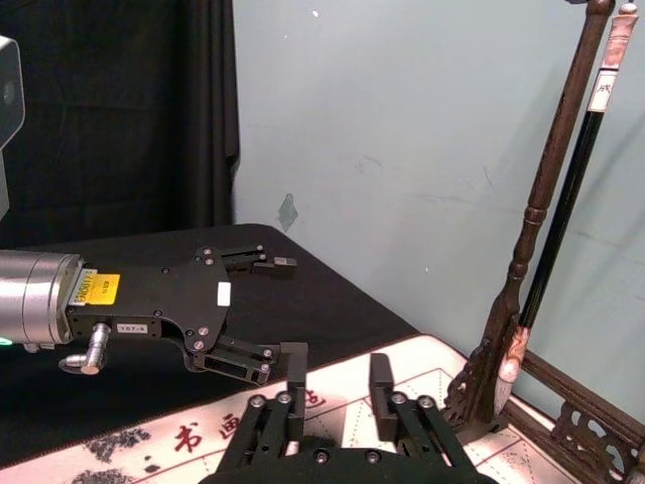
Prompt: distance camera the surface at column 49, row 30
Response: The camera is 26.3 inches from the surface at column 49, row 30.

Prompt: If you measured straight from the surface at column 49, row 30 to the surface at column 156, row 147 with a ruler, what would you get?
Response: I get 10.2 inches.

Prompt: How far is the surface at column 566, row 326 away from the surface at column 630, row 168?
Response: They're about 5.6 inches apart.

